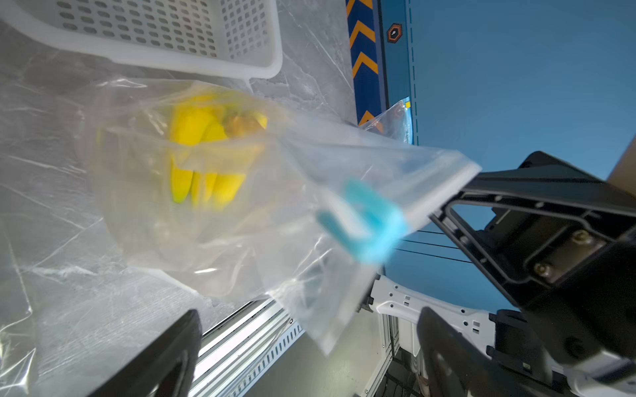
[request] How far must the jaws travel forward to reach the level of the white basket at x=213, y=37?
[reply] 351 millimetres
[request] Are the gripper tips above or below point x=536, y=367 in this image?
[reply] above
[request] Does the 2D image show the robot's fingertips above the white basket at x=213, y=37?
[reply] no
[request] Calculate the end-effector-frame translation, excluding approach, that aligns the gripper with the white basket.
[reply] 152 millimetres to the left, 136 millimetres up
